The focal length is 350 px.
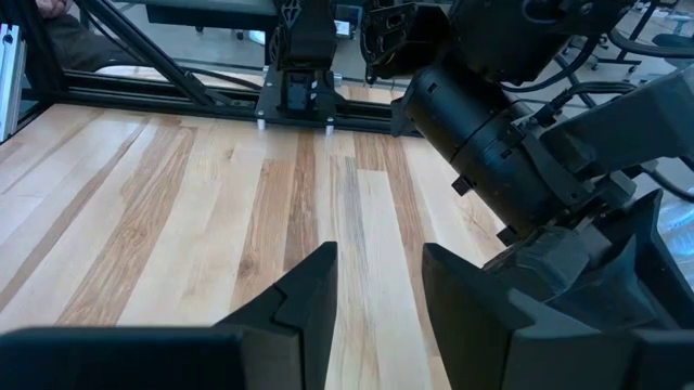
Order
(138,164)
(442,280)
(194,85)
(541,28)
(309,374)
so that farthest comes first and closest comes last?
1. (194,85)
2. (138,164)
3. (541,28)
4. (442,280)
5. (309,374)

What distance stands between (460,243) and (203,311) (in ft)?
0.946

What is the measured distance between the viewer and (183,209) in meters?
0.397

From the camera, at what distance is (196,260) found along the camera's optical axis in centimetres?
34.9

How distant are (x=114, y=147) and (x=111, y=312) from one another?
0.843 feet

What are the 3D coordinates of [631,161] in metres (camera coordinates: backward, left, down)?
(-0.166, -0.136, -0.016)

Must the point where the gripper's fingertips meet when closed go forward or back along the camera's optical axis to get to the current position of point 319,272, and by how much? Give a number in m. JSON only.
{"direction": "back", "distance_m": 0.028}

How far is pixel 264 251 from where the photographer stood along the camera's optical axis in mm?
369

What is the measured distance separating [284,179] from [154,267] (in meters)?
0.188

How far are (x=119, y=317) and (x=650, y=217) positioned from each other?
1.258 ft

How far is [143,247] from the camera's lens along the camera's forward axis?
35.1 centimetres

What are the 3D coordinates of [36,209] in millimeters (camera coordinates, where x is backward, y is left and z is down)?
(-367, 328, 14)

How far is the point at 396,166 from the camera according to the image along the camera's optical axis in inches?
20.57

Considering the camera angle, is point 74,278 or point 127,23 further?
point 127,23

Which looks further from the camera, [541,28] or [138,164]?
[138,164]

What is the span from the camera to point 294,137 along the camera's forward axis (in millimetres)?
545

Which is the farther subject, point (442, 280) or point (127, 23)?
point (127, 23)

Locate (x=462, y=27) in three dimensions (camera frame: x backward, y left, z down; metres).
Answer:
(-0.182, -0.060, -0.088)

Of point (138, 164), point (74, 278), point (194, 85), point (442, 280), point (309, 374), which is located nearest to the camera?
point (309, 374)

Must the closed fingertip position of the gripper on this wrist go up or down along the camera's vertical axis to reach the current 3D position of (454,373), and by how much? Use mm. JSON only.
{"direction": "down", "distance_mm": 23}

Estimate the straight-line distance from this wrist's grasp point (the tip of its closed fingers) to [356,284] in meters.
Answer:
0.255

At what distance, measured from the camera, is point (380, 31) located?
22.7cm

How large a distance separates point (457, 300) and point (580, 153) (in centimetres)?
14.5

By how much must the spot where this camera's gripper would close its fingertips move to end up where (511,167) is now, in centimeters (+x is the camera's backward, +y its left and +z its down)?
(-8.4, -8.0, -3.4)

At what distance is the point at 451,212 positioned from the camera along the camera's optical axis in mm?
460

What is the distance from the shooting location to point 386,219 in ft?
1.421
